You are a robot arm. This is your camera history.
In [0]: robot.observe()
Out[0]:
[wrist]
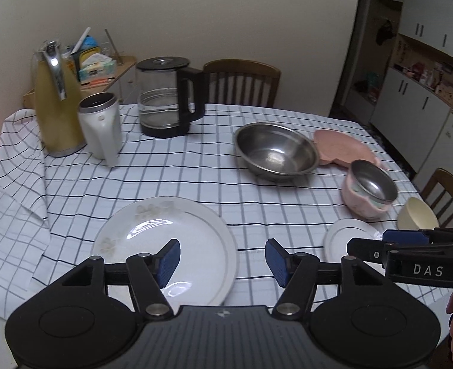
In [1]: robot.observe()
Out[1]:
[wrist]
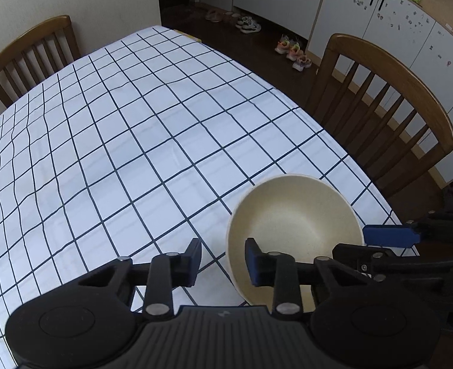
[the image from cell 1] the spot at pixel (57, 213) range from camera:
0.198 metres
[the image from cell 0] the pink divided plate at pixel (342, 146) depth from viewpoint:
0.575 metres
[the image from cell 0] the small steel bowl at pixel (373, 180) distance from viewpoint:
0.421 metres
